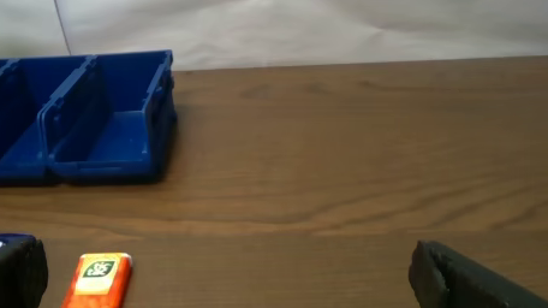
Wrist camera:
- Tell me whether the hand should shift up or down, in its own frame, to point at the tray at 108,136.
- Down.
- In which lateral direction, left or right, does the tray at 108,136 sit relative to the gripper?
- Left.
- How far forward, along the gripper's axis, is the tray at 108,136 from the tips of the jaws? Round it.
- 13 in.
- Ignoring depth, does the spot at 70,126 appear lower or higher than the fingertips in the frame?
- Higher.
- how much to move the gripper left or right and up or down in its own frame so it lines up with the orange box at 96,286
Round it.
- Left 4 in and down 6 in.
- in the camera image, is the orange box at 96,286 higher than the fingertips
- No.
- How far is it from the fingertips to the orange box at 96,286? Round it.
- 8 in.
